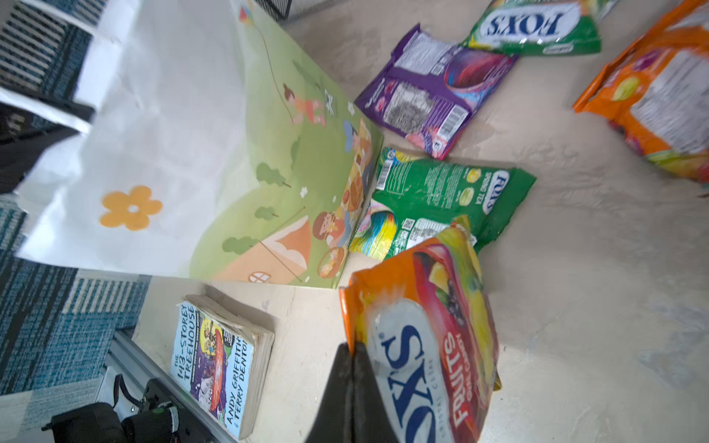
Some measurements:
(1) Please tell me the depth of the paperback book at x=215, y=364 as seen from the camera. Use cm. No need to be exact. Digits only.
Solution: 37
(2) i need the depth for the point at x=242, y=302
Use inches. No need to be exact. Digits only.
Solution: 16
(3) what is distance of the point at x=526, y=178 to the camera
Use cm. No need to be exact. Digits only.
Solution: 24
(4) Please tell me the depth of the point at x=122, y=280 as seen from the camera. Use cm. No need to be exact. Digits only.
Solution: 60
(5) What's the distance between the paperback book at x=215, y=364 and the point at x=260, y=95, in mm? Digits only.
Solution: 374
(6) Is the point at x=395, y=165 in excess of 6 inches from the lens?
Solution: yes
